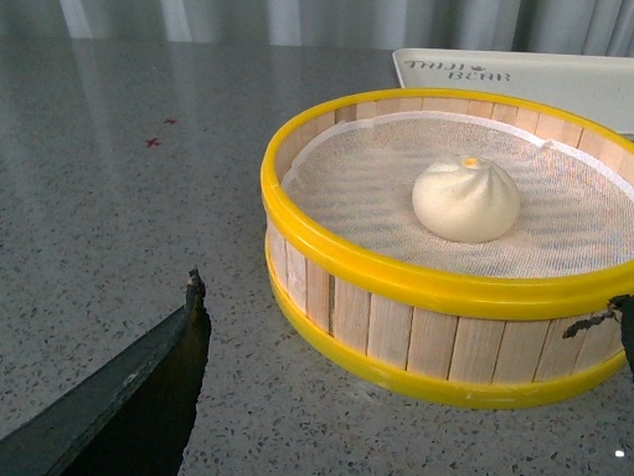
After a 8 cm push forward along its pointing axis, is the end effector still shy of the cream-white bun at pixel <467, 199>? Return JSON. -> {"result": true}
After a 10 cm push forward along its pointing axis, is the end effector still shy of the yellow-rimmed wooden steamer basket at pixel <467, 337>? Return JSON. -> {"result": false}
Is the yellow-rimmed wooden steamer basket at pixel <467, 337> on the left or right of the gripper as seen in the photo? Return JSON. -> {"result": "right"}
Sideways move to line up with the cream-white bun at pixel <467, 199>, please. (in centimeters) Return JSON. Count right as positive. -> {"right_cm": 4.2}
